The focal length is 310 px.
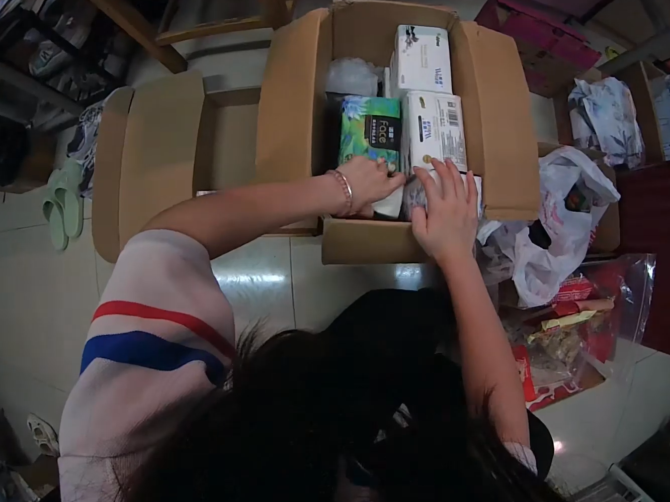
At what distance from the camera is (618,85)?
0.448 m

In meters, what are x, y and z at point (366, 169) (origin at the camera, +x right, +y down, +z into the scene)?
(0.040, -0.107, 0.395)

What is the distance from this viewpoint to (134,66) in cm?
61.3

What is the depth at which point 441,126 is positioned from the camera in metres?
0.423

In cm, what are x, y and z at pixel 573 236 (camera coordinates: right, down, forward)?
(43.9, -2.3, 45.0)

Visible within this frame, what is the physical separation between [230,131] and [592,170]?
0.723 m

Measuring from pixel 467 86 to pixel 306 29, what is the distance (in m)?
0.271

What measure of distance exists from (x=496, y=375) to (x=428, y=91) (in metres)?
0.412

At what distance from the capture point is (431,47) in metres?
0.416

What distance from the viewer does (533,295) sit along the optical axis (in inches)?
14.93

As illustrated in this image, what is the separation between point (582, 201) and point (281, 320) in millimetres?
737

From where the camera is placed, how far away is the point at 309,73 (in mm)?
383

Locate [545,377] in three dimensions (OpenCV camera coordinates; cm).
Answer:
(40.9, 26.0, 47.4)

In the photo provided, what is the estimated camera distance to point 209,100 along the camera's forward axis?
59.0cm

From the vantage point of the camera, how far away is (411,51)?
42.1 cm

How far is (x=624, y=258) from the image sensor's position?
38.7 centimetres
